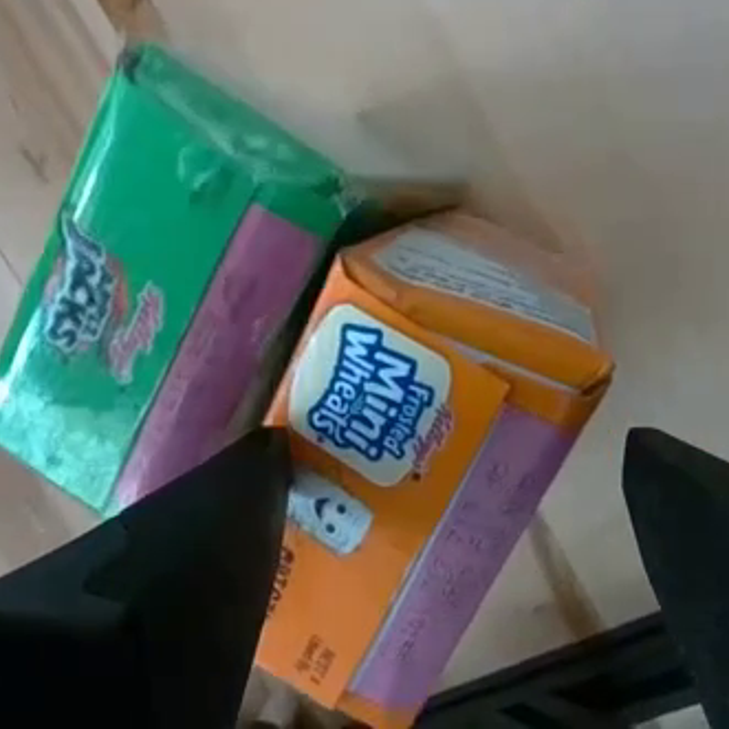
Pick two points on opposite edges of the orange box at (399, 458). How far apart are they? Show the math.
Physical size: about 4.2 cm
Edge pixels: (279, 390), (522, 529)
Size in the image = sqrt((522 - 279)^2 + (529 - 390)^2) = 280 px
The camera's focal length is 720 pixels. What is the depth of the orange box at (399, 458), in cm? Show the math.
Distance from the camera = focal length * physical size / size in the image = 720 * 4.2 / 280 = 10.8 cm
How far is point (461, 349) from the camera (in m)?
0.100
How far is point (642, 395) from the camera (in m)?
0.214
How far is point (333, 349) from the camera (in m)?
0.104
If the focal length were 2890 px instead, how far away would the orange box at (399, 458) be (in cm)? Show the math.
Distance from the camera = focal length * physical size / size in the image = 2890 * 4.2 / 280 = 43.4 cm
